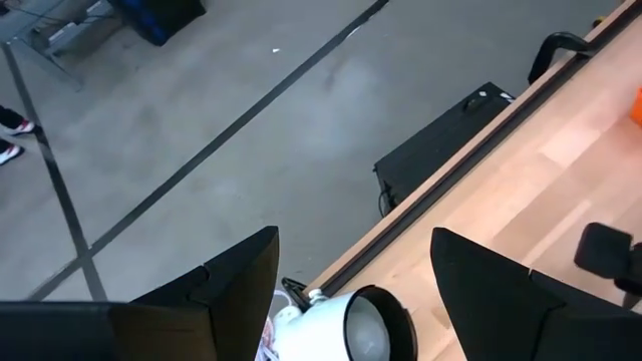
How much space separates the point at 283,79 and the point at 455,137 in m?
1.290

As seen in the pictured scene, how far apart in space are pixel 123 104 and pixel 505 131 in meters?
2.453

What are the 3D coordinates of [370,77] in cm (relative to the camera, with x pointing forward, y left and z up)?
(179.9, -25.9, 59.0)

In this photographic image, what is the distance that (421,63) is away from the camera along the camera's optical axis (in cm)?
174.4

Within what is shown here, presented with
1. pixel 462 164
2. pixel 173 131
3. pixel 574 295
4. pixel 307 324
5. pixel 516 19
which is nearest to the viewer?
pixel 574 295

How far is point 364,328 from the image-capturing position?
35.9 cm

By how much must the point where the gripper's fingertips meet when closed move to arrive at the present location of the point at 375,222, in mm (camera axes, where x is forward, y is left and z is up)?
(1329, -218, -149)

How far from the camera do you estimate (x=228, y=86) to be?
6.787ft

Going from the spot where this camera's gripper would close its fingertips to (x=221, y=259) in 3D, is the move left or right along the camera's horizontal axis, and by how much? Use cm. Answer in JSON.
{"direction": "left", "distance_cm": 3.5}

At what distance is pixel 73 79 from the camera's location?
2.439m

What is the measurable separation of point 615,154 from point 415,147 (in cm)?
52.5

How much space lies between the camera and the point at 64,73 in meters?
2.395

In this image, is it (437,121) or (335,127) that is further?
(335,127)

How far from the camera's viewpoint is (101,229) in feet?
5.976

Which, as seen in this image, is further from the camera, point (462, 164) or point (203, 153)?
point (203, 153)

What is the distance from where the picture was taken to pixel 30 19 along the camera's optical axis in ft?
6.779

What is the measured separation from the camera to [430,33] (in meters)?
1.814

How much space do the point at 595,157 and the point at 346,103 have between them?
4.453ft

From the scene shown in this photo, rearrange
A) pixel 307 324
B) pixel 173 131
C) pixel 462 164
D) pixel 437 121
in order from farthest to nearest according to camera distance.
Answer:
pixel 173 131 → pixel 437 121 → pixel 462 164 → pixel 307 324

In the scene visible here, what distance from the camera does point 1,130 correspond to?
7.465ft

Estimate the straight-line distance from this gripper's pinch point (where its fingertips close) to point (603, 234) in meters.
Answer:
0.415

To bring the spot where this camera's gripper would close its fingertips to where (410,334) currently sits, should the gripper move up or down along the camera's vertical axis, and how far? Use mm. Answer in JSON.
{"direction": "down", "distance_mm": 156}

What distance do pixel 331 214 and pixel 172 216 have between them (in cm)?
88.5

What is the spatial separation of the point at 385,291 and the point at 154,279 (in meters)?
1.564

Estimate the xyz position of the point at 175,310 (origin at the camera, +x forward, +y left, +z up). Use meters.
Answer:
(0.049, 0.023, -0.019)

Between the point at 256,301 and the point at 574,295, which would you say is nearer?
the point at 574,295

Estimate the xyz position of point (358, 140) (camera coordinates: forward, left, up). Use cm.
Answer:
(164.5, -17.5, 21.8)
